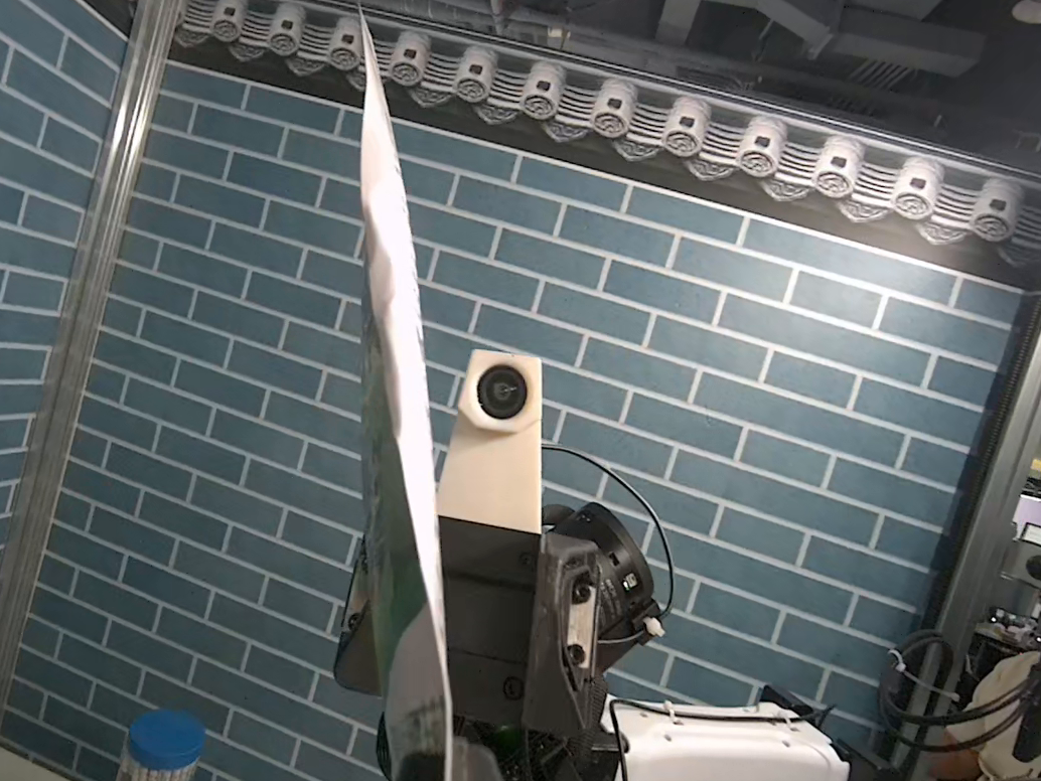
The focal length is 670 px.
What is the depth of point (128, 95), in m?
0.809
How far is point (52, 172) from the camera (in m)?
0.761
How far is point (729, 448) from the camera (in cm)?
72.6
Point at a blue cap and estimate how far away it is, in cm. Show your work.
Position in the image: (167, 738)
Opposite edges: (128, 740), (203, 740)
Apparent span = 203 - 128 = 75 px
Real span ~ 6.5 cm
Depth = focal length * real span / apparent span = 670 * 6.5 / 75 = 58.1 cm
